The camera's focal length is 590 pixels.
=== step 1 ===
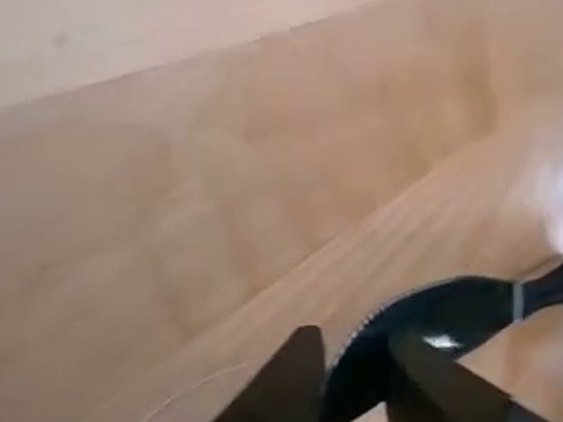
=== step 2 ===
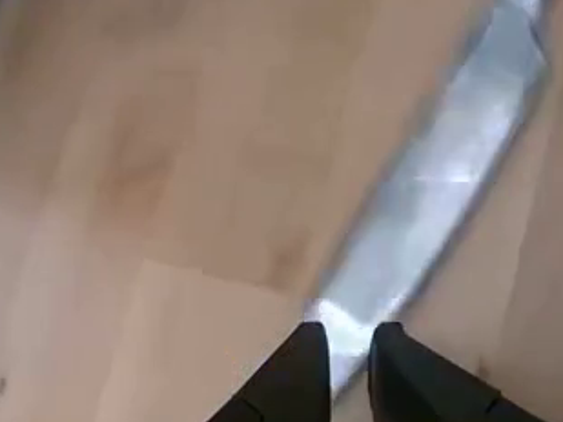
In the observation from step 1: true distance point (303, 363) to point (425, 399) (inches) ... 0.8
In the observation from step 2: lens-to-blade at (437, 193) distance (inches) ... 5.1
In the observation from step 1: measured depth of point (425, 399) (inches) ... 2.9
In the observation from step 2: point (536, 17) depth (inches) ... 5.2
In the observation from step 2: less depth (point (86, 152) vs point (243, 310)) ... point (243, 310)
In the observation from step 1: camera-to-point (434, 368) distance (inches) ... 3.3
